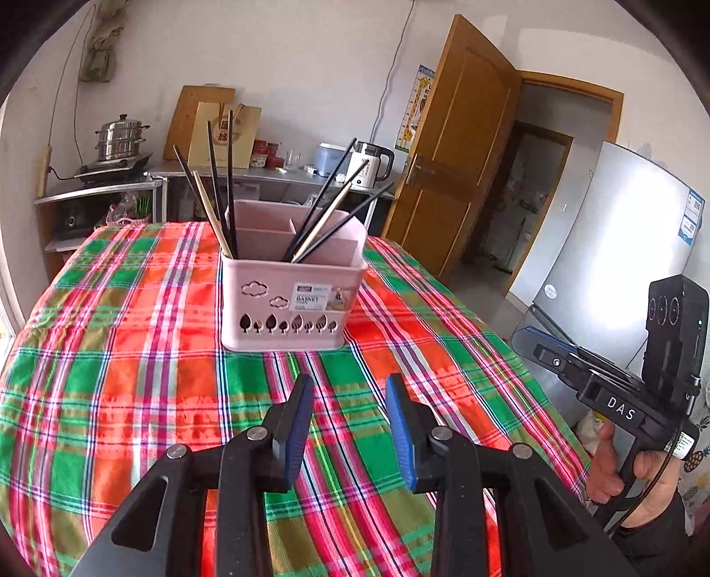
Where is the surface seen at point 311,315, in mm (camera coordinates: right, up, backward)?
(-43, -5, -290)

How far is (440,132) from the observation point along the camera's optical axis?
3.867ft

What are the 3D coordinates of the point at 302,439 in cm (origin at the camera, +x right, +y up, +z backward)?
(-1.7, -4.5, -8.6)

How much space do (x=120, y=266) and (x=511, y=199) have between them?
13.203 ft

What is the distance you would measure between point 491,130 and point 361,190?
3.456 ft

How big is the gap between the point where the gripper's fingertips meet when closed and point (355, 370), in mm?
178

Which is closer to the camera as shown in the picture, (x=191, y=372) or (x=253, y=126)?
(x=191, y=372)

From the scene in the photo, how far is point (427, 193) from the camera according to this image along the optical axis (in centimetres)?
141.1

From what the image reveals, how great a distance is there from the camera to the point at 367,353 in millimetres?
333

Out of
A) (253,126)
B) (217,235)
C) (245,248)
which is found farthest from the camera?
(253,126)

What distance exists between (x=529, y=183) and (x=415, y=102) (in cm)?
256.8

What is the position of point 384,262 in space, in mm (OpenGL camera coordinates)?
(72, 104, -584)

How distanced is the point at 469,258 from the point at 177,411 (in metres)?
3.554

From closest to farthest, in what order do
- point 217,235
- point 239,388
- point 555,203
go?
point 217,235
point 239,388
point 555,203

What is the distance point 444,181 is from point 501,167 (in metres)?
1.980

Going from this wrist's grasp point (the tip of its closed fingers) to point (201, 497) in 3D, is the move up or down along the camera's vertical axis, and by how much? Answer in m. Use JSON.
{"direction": "down", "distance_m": 0.021}

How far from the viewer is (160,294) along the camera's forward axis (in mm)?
303

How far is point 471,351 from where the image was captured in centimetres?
39.6

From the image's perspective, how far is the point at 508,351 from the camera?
419mm

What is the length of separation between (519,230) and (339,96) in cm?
338.8

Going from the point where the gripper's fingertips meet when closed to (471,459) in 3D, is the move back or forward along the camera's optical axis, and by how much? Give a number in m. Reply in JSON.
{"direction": "back", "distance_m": 0.067}

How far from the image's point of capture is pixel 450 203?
1556mm

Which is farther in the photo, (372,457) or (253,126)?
(253,126)

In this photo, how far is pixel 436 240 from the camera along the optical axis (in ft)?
5.599

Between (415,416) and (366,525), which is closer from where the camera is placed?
(415,416)

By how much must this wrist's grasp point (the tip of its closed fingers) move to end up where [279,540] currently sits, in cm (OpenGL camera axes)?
(-5.2, -13.0, -0.8)

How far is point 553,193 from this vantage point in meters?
2.035
